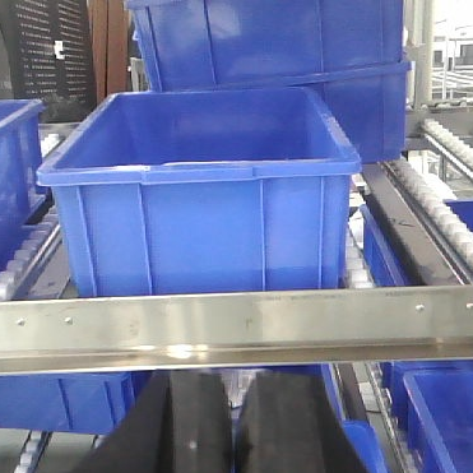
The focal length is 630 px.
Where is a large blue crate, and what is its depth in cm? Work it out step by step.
Location: (199, 43)
Edge pixels: (139, 45), (402, 45)
Size in the image = 402 - 139 = 263 px
Actual size ≈ 43.5 cm
Depth = focal length × actual size / size in the image = 630 × 43.5 / 263 = 104.2 cm
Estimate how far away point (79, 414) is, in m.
1.166
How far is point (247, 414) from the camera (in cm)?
10.3
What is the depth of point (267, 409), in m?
0.103
